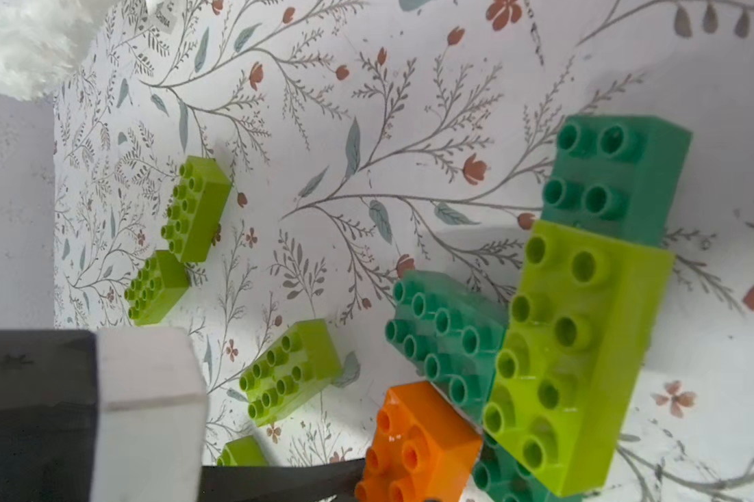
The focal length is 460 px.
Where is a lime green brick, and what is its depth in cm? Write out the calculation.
Position in the image: (586, 299)
Edge pixels: (540, 482), (604, 236)
Size in the image = √((604 − 540)² + (482 − 236)²) = 254 px
True size ≈ 6.2 cm
Depth = focal length × true size / size in the image = 460 × 6.2 / 254 = 11.2 cm
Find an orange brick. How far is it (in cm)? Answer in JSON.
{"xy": [422, 453], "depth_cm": 15.3}
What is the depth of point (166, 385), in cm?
9.2
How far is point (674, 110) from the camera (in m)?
0.146
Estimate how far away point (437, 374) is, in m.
0.160
